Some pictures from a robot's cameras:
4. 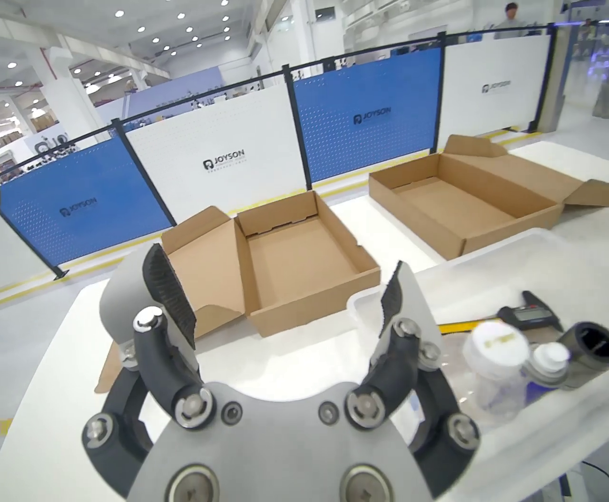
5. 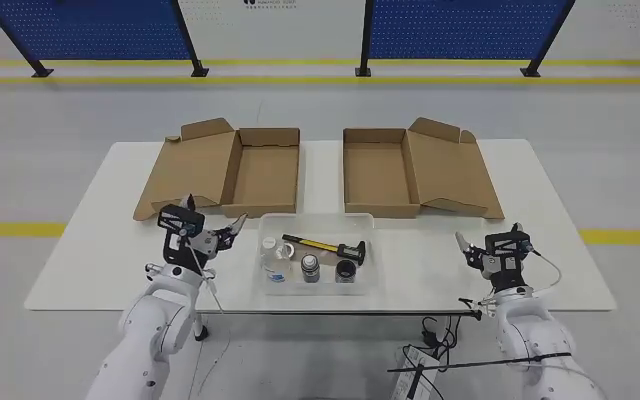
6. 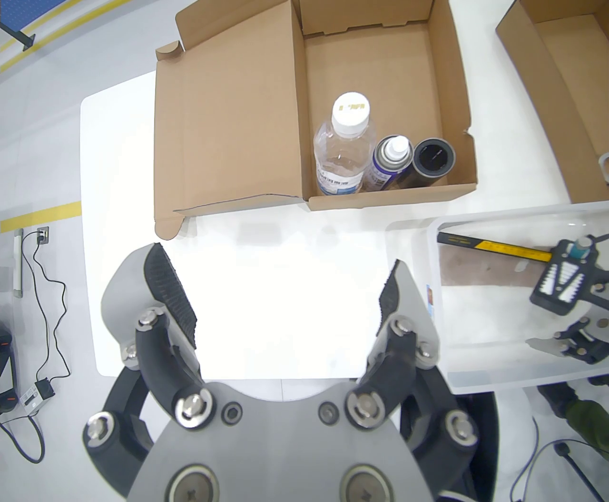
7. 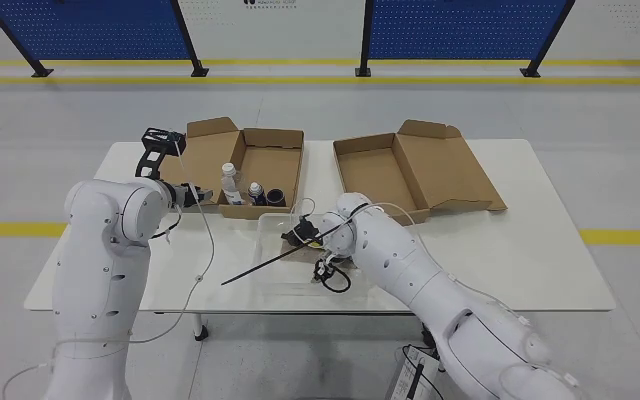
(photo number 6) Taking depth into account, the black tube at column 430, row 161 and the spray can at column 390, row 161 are 3.0 inches apart.
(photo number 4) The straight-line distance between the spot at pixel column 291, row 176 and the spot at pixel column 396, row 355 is 98.5 inches.
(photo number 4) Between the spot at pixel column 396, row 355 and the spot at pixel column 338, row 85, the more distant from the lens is the spot at pixel column 338, row 85.
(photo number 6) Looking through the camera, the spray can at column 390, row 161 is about 9.9 inches away.
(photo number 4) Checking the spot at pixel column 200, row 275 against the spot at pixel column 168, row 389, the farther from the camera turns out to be the spot at pixel column 200, row 275.
